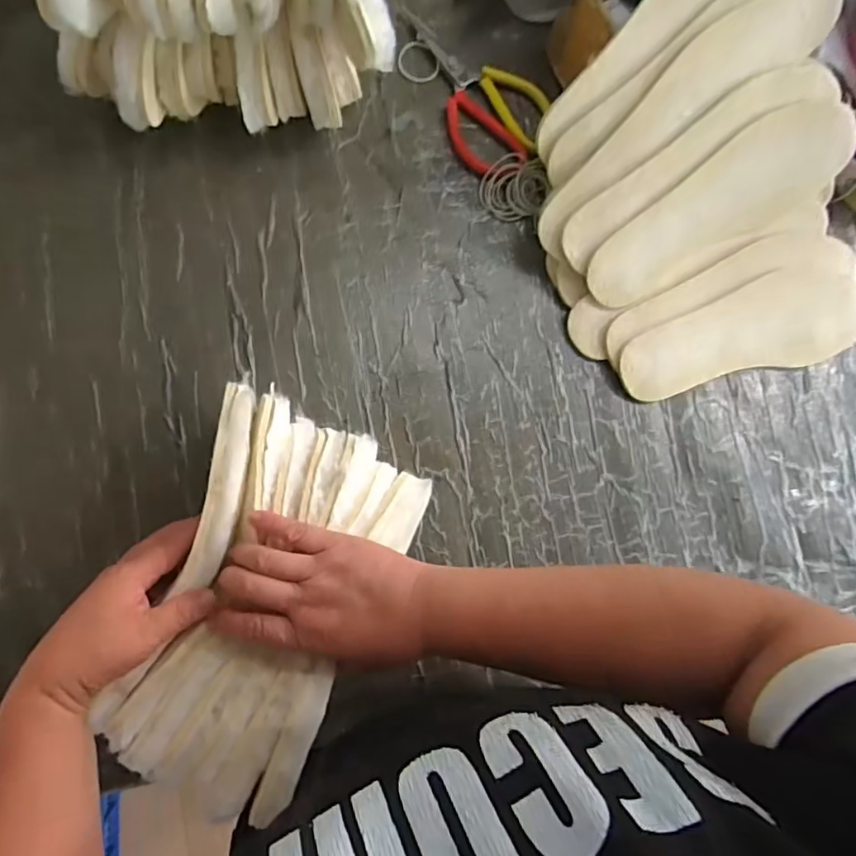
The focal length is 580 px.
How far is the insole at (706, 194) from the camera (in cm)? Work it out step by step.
Endpoints: (587, 278), (853, 115)
Real size ≈ 28.0 cm
Size in the image = √((853 - 587)² + (278 - 115)²) = 312 px
Distance = focal length · real size / size in the image = 580 · 28.0 / 312 = 52.1 cm
